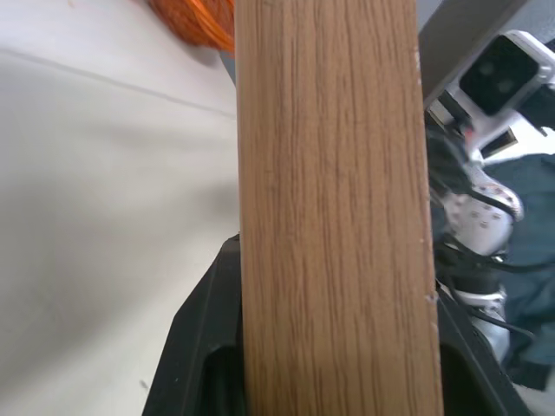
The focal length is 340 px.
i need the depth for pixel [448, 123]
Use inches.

9.2

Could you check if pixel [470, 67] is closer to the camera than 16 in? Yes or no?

yes

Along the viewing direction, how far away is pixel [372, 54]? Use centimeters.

6.1

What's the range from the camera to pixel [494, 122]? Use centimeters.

22.5

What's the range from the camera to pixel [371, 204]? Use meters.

0.059

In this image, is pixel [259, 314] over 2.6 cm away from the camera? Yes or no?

yes

